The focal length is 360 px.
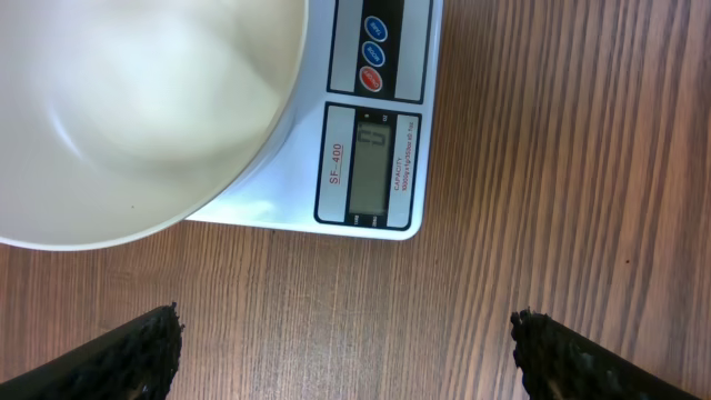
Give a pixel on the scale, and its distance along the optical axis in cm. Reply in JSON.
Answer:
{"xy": [372, 167], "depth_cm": 20.4}

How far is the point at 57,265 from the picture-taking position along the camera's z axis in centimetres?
22.7

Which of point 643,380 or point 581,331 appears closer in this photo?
point 643,380

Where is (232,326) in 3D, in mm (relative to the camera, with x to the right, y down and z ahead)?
(-78, 79, 226)

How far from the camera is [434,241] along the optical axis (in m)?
0.224

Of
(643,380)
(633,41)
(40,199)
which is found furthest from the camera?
(633,41)

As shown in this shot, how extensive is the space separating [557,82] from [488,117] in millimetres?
48

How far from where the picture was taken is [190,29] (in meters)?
0.184

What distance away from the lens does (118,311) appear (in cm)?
22.7

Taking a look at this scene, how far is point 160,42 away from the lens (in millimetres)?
185

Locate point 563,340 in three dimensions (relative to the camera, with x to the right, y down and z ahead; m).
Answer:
(0.046, 0.031, 0.080)

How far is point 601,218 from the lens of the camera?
0.223m

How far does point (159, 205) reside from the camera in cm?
15.7

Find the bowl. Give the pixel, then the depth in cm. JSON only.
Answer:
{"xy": [134, 100], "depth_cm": 18.4}

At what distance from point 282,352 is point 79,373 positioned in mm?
177

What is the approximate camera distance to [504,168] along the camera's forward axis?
0.731 ft

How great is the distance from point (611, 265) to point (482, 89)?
0.136m

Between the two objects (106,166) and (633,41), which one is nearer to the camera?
(106,166)

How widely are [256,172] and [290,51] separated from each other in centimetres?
6.8
